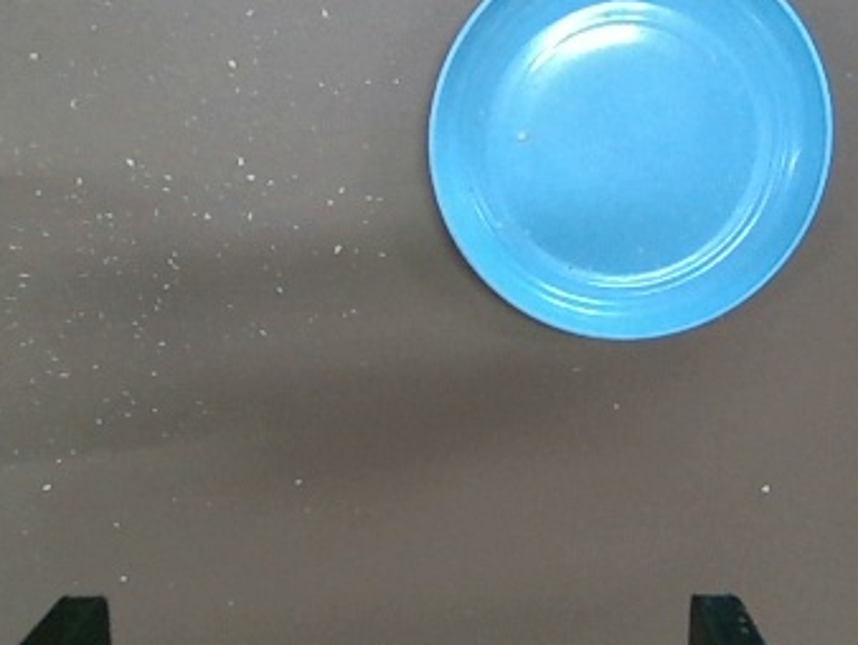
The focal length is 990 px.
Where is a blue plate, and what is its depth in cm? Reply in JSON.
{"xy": [635, 128], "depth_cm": 49.6}
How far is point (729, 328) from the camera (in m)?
0.528
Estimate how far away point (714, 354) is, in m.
0.530
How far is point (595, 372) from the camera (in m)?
0.526
